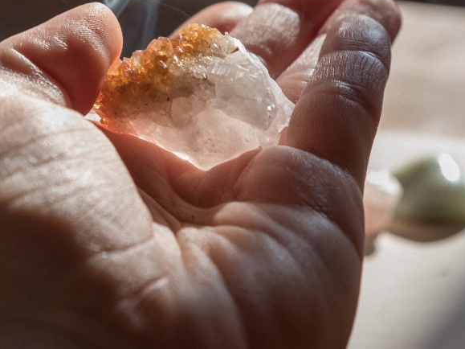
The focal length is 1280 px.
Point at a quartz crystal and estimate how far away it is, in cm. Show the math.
Location: (195, 97)
Edge pixels: (102, 86), (290, 108)
Size in pixels = sqrt((290 - 102)^2 + (108 - 86)^2) = 189 px
Actual size ≈ 4.0 cm
Depth = focal length * actual size / size in pixels = 1280 * 4.0 / 189 = 27.1 cm
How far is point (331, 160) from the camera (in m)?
0.243
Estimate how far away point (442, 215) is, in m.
0.348
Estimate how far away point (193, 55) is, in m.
0.273
